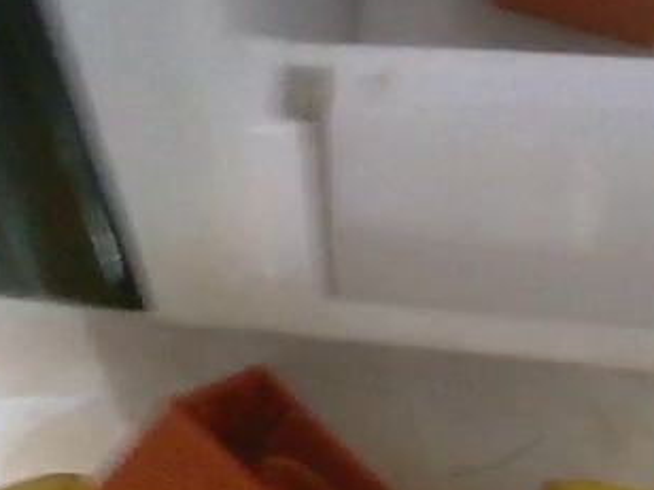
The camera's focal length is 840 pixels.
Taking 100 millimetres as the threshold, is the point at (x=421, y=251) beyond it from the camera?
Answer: No
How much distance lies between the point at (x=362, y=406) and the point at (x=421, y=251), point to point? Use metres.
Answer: approx 0.044 metres
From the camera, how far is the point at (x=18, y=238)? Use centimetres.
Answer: The depth is 6.8 centimetres.
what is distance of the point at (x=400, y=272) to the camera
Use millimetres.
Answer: 63 millimetres.
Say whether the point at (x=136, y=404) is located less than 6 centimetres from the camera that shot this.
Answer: No
